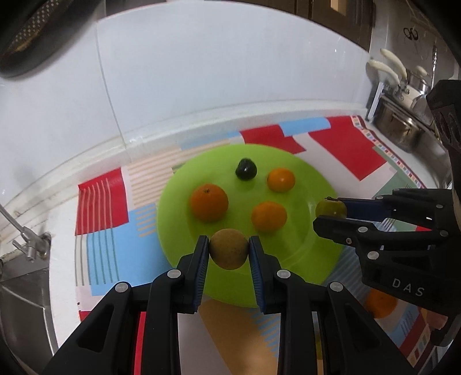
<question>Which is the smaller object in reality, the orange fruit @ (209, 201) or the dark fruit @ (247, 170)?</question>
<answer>The dark fruit.</answer>
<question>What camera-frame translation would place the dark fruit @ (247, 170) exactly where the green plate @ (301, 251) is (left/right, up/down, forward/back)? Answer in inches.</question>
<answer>Right: 2.1 in, down: 3.6 in, back: 2.1 in.</answer>
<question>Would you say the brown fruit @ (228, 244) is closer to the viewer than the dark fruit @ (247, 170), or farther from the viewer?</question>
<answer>Closer.</answer>
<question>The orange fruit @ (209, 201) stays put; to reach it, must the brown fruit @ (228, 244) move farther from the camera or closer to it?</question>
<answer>Farther.</answer>
